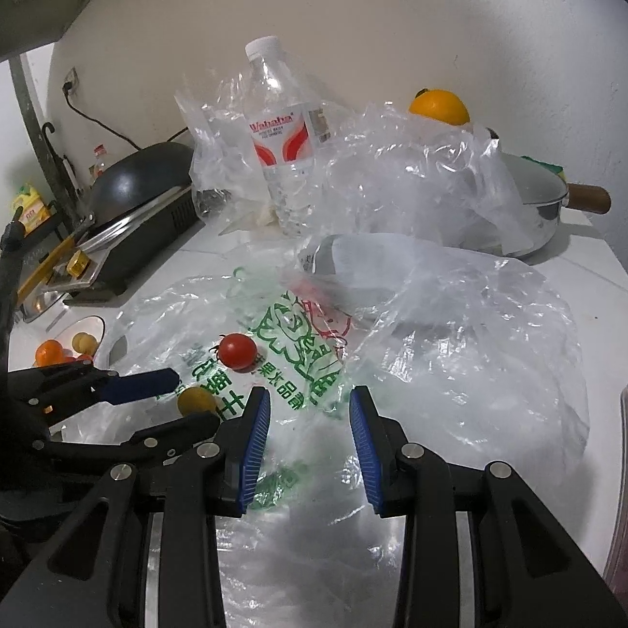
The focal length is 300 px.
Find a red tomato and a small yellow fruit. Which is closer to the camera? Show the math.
Red tomato: at (236, 349), depth: about 20.4 cm
Small yellow fruit: at (440, 105), depth: about 30.5 cm
Compare the depths: 20.4 < 30.5
Closer: red tomato
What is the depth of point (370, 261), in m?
0.164
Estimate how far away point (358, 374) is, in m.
0.161
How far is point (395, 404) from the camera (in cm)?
15.0
